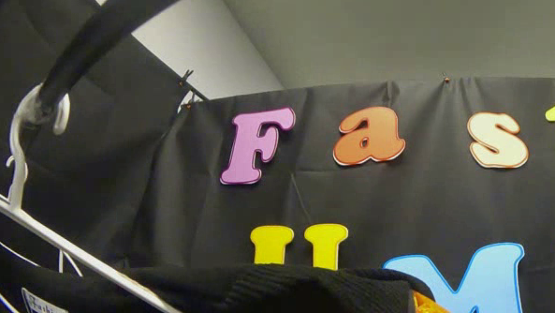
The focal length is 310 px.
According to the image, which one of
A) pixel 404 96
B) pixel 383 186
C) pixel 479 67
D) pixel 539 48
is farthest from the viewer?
pixel 479 67

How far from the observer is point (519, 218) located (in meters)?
0.521

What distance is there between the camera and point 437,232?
612mm

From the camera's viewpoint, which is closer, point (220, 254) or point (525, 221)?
point (525, 221)

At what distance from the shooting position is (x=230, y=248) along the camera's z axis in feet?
2.779

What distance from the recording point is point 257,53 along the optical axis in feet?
8.319

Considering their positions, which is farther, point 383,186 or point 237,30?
point 237,30

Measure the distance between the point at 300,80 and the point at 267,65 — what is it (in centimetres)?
36.5

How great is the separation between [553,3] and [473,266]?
207.7 cm

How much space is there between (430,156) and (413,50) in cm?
168.2

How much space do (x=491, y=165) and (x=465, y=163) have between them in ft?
0.244

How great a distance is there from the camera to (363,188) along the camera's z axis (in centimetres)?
78.7

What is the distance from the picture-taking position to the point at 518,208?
0.536 metres

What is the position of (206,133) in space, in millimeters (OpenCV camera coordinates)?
(-294, -101, 1194)

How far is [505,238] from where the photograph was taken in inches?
20.25

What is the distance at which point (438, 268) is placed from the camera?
1.844 feet

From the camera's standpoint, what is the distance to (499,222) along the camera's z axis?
54.5cm

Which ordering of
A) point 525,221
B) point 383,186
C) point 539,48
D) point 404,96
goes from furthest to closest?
point 539,48 > point 404,96 > point 383,186 > point 525,221

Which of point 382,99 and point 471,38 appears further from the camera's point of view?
point 471,38

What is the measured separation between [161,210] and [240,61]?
1.779 metres

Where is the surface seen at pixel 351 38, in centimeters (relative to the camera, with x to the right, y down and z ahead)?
(50.8, -104.7, 215.1)

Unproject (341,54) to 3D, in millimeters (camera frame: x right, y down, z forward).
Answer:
(470, -951, 2325)

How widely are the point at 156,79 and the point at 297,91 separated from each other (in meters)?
0.670
